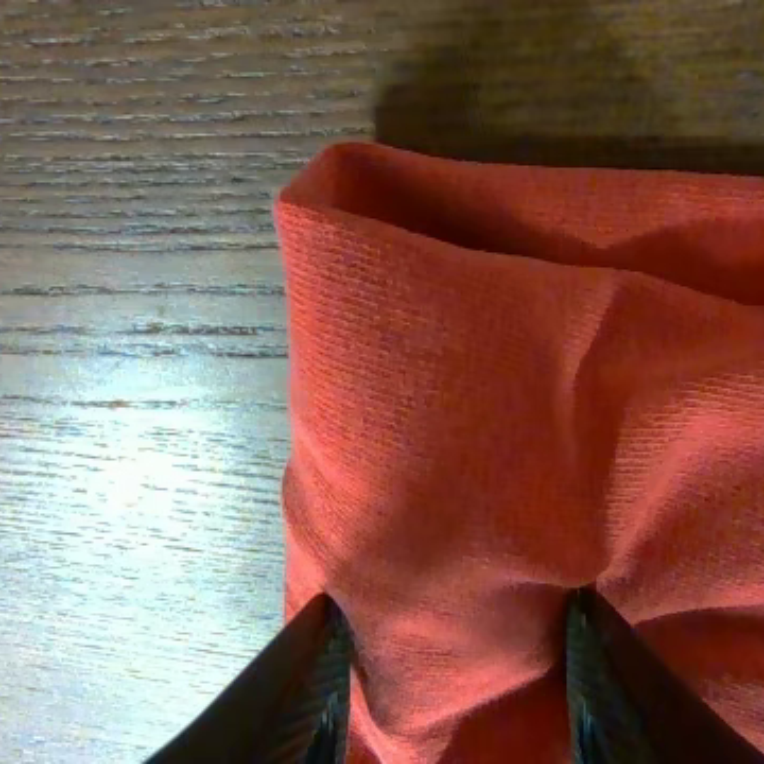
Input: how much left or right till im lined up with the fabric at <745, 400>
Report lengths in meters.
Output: 0.036 meters right or so.
